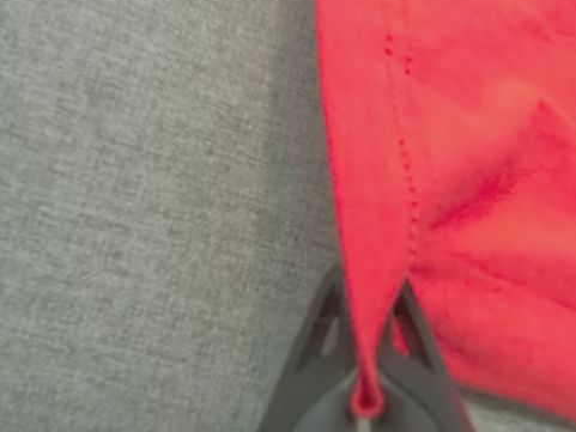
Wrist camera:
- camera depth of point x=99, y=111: 11.1 centimeters.
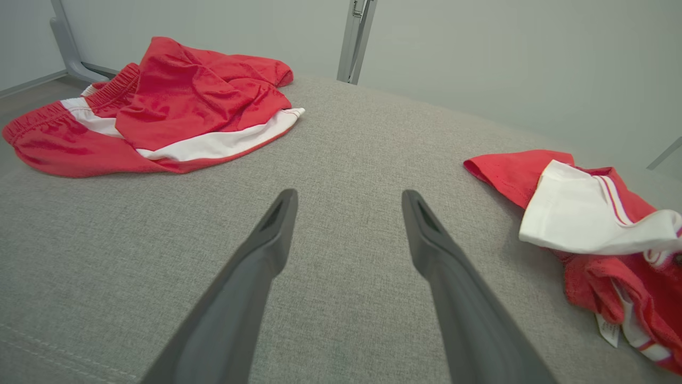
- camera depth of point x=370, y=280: 18.7 centimeters.
